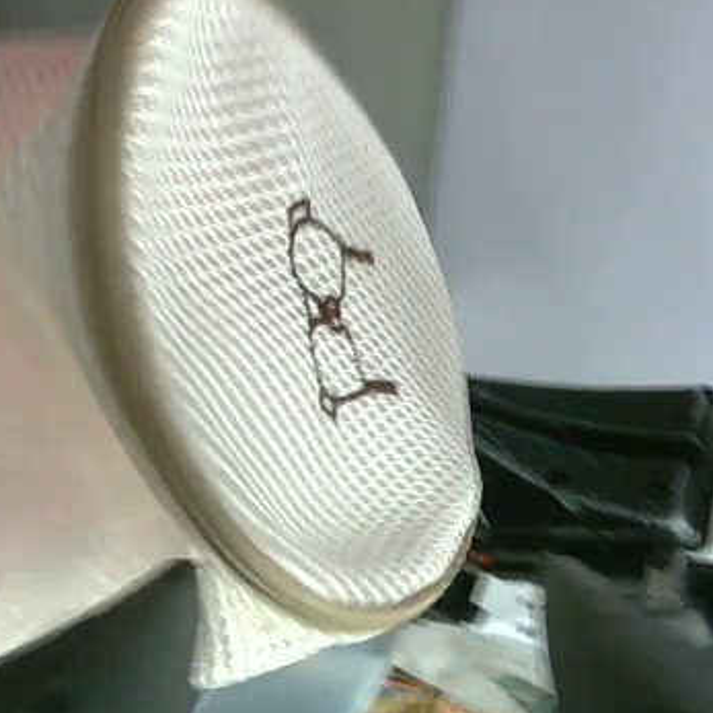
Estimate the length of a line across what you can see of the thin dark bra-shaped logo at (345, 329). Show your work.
Actual size: about 4.5 cm
Endpoints: (322, 221), (361, 400)
Apparent size = sqrt((361 - 322)^2 + (400 - 221)^2) = 183 px
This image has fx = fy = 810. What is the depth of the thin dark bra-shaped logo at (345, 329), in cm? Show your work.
Depth = focal length * actual size / apparent size = 810 * 4.5 / 183 = 19.9 cm
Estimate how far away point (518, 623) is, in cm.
54.6
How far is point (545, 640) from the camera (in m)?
0.143
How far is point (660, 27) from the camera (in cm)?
56.9
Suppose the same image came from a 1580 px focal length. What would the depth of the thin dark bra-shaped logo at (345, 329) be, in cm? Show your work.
Depth = focal length * actual size / apparent size = 1580 * 4.5 / 183 = 38.9 cm
